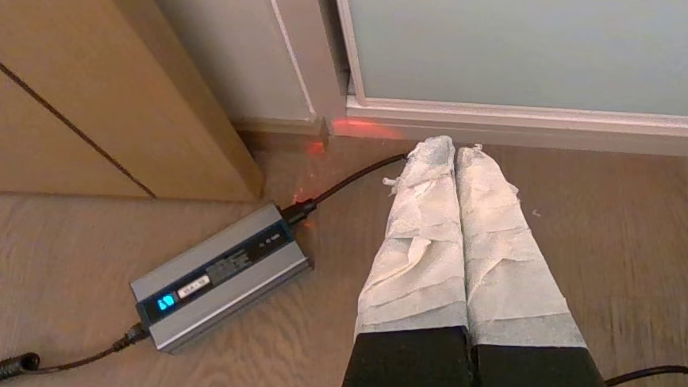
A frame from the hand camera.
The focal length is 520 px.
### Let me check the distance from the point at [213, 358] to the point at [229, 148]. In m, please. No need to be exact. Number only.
0.28

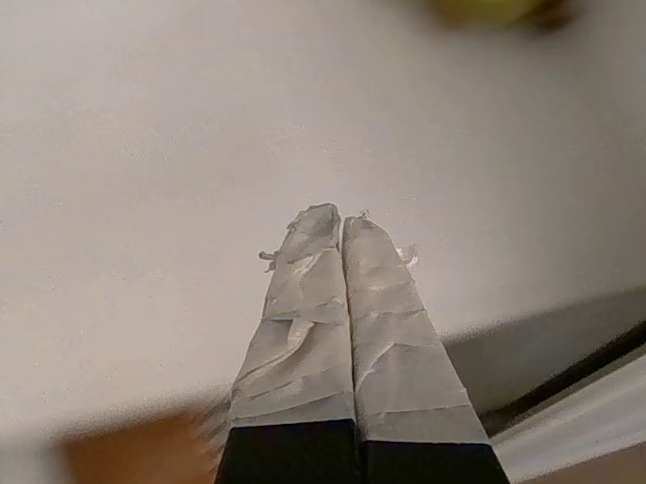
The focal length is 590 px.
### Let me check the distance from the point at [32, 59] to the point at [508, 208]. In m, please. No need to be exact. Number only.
0.50

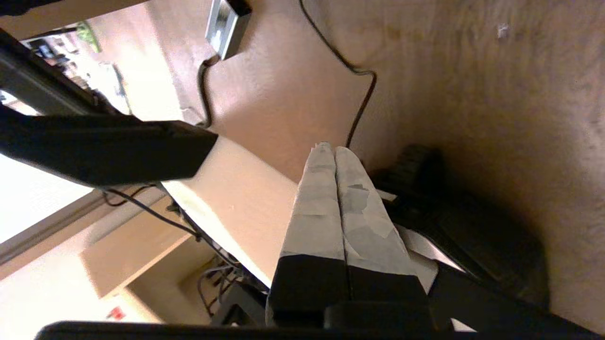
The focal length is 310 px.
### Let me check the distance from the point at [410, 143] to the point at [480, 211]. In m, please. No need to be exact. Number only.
0.18

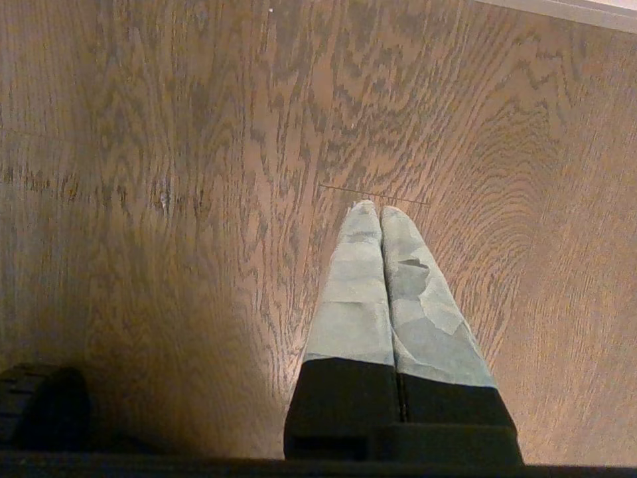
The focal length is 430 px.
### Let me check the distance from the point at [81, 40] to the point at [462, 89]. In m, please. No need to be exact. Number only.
0.41

